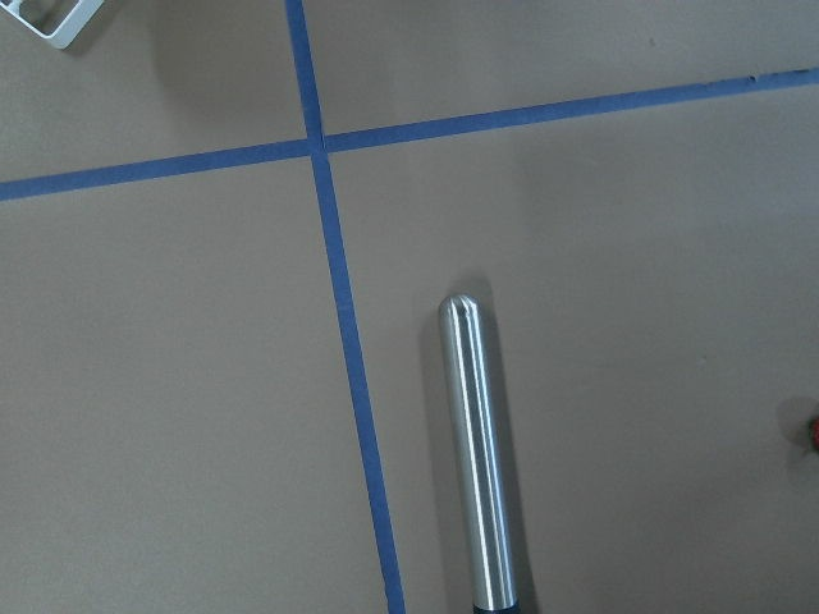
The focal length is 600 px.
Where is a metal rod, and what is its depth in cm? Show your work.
Location: (462, 333)
Edge pixels: (457, 456), (496, 452)
Span in pixels = √((496 − 457)² + (456 − 452)²) = 39 px
Real span ≈ 2.2 cm
Distance from the camera = focal length × real span / span in pixels = 600 × 2.2 / 39 = 33.8 cm
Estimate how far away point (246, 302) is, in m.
0.334
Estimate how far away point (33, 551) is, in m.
0.326
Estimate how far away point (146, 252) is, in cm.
32.9
